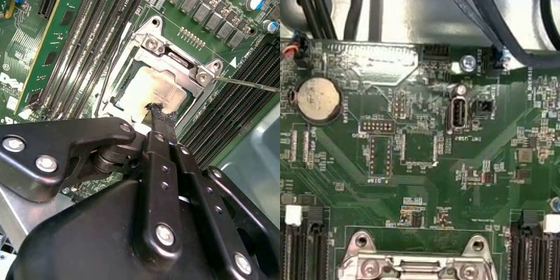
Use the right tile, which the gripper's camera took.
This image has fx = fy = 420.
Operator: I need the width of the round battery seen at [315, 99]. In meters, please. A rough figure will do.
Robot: Roughly 0.02 m
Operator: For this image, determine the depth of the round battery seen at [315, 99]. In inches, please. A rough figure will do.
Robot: Roughly 8 in
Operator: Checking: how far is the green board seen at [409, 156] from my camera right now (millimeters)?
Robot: Roughly 199 mm
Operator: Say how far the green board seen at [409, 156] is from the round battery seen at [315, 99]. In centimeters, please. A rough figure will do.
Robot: Roughly 5 cm
